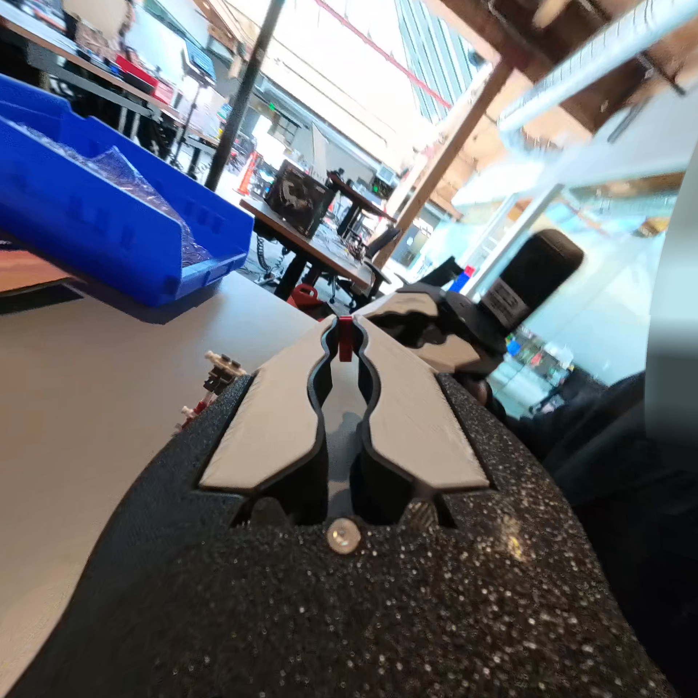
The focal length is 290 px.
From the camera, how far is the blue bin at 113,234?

The depth is 27 centimeters.

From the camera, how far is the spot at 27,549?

The depth is 13 centimeters.

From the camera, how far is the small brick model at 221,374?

The depth is 20 centimeters.

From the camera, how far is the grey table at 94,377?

The depth is 22 centimeters.

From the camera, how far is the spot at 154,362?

The depth is 26 centimeters.

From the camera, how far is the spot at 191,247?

The depth is 40 centimeters.

